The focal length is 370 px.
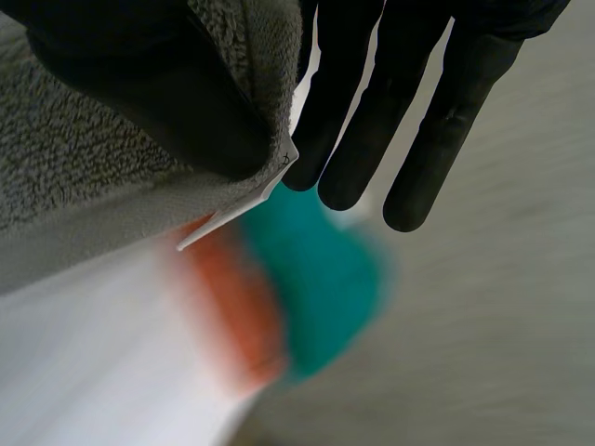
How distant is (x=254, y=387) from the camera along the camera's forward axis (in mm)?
345

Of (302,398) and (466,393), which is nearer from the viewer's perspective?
(466,393)

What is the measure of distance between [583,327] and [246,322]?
630 millimetres

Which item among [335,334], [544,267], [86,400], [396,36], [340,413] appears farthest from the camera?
[340,413]

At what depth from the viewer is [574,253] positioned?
1.914 feet

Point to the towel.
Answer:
(84,186)

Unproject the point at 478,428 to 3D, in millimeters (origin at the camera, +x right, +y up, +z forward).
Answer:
(431, -490, 849)

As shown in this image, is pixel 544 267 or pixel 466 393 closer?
pixel 544 267

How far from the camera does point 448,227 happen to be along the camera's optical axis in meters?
0.66

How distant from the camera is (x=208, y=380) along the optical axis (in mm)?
308

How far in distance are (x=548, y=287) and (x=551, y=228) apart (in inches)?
4.59

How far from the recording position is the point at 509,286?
65.9 cm

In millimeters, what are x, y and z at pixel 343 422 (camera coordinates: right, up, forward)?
(147, -604, 1085)

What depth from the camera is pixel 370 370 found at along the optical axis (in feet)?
3.04

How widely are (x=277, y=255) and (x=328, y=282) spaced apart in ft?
0.15

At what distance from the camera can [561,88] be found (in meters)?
0.50

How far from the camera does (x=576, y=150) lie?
520 millimetres

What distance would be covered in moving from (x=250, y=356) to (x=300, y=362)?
0.05 meters
